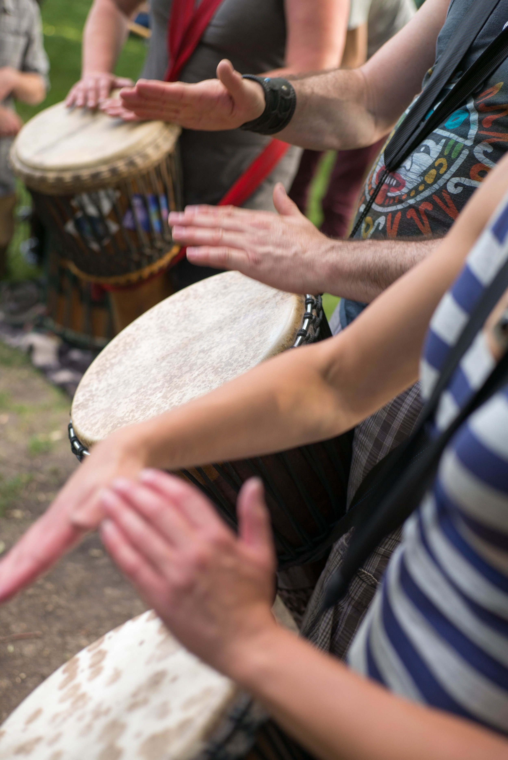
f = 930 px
Let's figure out how wide the djembe drum at (206, 363) is.
(A) 30.0 cm
(B) 123.7 cm
(C) 251.2 cm
(D) 61.0 cm
A
How much distance separates the camera from the djembe drum at (206, 363)?
(A) 170.2 cm
(B) 96.8 cm
B
